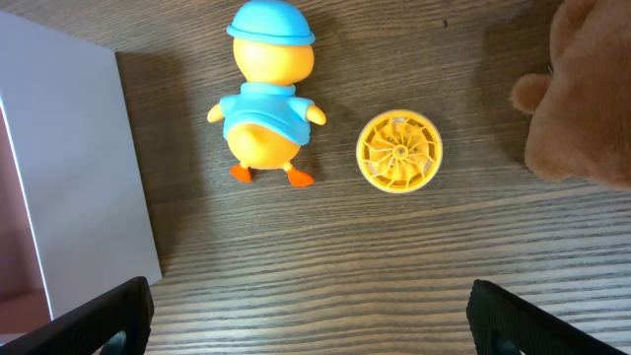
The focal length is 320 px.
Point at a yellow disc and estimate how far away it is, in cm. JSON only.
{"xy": [399, 144], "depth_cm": 19.2}
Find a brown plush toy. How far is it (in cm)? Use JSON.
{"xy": [575, 100], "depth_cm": 15.2}
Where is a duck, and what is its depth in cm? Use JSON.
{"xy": [270, 116], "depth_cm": 19.1}
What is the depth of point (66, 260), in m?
0.188
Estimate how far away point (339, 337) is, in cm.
24.2
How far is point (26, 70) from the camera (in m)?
0.184
